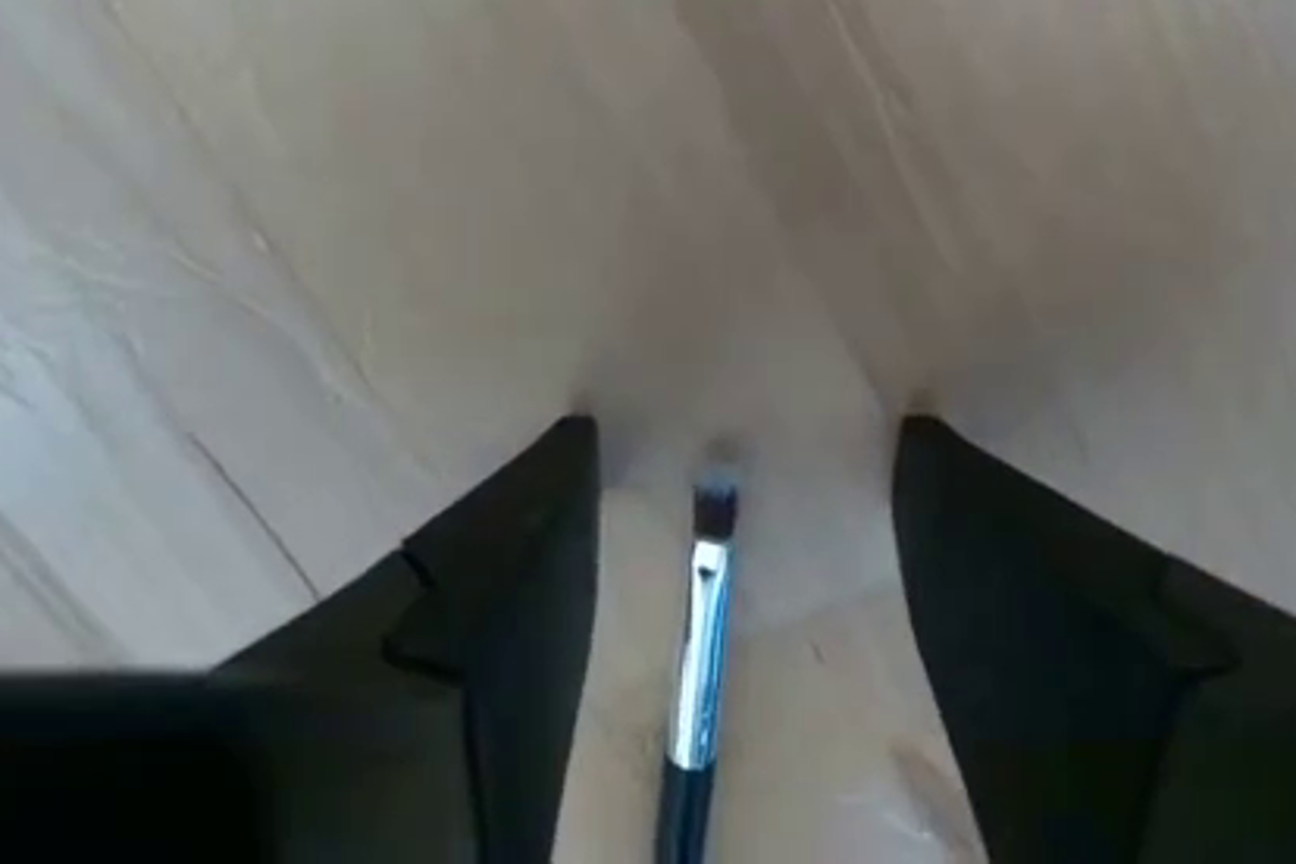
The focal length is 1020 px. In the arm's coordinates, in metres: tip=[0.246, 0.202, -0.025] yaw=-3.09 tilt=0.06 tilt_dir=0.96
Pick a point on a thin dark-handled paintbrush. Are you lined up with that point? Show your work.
Thin dark-handled paintbrush: pixel (699, 649)
Where the gripper would land: (760, 465)
Error right in the picture ~ -0.006 m
Error up in the picture ~ -0.013 m
Picture right, in the arm's axes = (cos(yaw), sin(yaw)) = (cos(-3.09), sin(-3.09)) = (-0.999, -0.052)
Picture up, in the arm's axes = (-sin(yaw), cos(yaw)) = (0.052, -0.999)
Move = error right * picture right + error up * picture up = -0.006 * (-0.999, -0.052) + (-0.013) * (0.052, -0.999) = (0.005, 0.013) m
New position = tip + move = (0.246, 0.202) + (0.005, 0.013) = (0.251, 0.215) m
Length of the move = sqrt(0.005**2 + 0.013**2) = 0.014 m
Lined up (within 0.02 m)? 0.014 < 0.02, so yes
